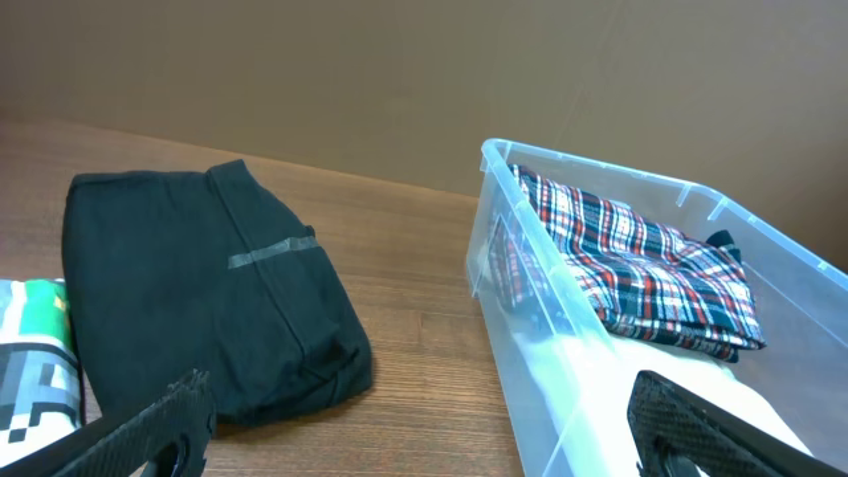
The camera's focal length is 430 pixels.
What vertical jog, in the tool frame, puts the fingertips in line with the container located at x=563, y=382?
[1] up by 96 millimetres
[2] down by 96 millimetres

[2] down by 96 millimetres

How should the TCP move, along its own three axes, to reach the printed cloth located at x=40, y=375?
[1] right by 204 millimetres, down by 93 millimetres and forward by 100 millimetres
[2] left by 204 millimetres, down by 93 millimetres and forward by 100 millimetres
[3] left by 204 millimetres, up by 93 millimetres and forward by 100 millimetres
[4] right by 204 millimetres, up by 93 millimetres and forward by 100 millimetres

[2] left by 204 millimetres, down by 93 millimetres and forward by 100 millimetres

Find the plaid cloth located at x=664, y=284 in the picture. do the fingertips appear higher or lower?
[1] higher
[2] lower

[2] lower

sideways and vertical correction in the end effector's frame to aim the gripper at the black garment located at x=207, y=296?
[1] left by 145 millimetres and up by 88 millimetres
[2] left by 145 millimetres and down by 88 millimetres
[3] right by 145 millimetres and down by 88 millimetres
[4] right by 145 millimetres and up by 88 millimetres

[2] left by 145 millimetres and down by 88 millimetres

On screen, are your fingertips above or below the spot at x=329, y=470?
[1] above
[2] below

[1] above

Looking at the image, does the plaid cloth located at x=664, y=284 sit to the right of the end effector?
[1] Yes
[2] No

[1] Yes

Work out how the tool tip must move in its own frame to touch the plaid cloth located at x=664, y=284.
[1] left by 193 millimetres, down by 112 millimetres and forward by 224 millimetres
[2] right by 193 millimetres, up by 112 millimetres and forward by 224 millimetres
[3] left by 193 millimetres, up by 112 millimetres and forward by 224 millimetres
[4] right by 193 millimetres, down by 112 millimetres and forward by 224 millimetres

[4] right by 193 millimetres, down by 112 millimetres and forward by 224 millimetres

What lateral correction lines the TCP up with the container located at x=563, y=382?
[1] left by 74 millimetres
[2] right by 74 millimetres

[2] right by 74 millimetres

